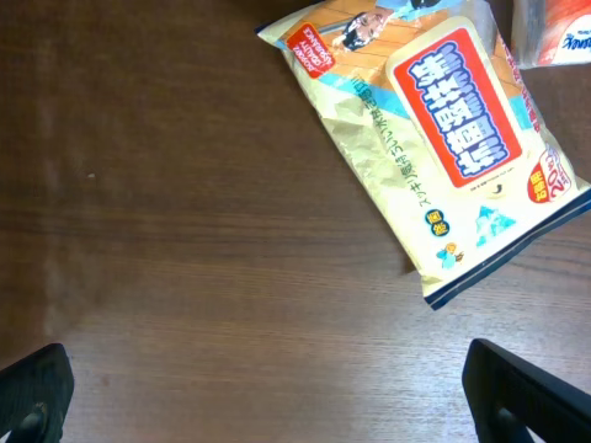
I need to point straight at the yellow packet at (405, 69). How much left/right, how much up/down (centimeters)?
Move 7.9 centimeters right and 5.0 centimeters up.
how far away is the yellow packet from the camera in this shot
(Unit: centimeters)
Around 23.3 centimeters.
